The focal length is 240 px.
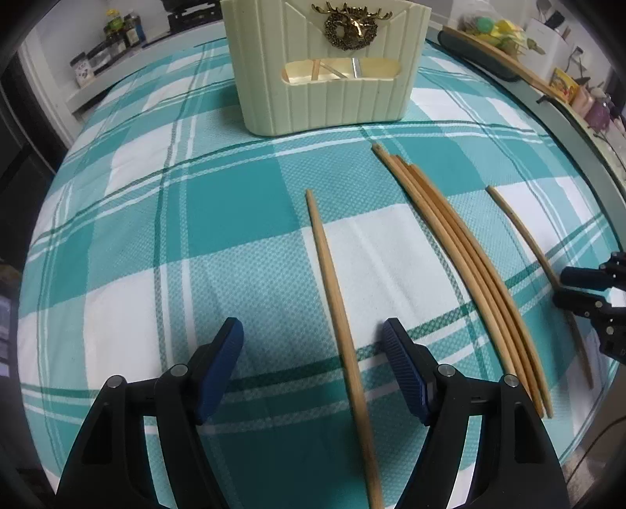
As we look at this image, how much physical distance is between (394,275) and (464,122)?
22.7 cm

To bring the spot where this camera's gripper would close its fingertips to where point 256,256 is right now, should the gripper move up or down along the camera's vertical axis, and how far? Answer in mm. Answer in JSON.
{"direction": "up", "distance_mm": 36}

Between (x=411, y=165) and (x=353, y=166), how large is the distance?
0.046m

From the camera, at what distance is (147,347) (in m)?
0.111

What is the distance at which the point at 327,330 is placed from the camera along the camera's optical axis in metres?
0.118

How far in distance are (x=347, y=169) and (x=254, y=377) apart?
0.145 metres

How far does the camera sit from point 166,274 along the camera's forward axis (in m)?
0.131

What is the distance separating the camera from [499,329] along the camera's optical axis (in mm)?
111

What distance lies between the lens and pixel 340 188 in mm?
156

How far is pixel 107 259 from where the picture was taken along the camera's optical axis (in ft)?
0.444

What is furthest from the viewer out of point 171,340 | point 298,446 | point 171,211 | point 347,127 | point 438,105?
point 438,105

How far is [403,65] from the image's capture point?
0.451ft

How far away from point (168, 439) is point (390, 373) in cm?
10.2

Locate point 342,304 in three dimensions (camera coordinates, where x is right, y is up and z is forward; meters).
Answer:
(0.016, -0.023, 0.123)

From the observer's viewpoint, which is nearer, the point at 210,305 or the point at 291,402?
the point at 291,402

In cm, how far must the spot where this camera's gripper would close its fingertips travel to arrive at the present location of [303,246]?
4.3

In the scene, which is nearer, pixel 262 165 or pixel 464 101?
pixel 262 165

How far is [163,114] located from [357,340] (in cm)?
31.6

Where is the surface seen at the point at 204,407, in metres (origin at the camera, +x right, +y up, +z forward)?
(-0.036, -0.049, 0.063)

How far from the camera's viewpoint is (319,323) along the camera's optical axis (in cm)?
12.0

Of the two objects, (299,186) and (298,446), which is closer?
(298,446)

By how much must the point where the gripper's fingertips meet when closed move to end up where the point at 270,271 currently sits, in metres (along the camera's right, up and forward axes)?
(-0.022, 0.028, 0.001)

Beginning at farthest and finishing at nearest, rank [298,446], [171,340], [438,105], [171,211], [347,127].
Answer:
[438,105] > [347,127] > [171,211] > [171,340] > [298,446]

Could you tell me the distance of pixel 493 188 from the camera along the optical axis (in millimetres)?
160

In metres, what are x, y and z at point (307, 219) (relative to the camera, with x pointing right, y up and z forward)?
(-0.002, 0.024, 0.146)

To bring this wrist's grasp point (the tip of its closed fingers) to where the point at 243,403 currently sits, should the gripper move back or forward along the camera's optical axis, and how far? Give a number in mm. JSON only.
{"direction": "back", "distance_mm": 29}

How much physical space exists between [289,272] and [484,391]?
0.363ft
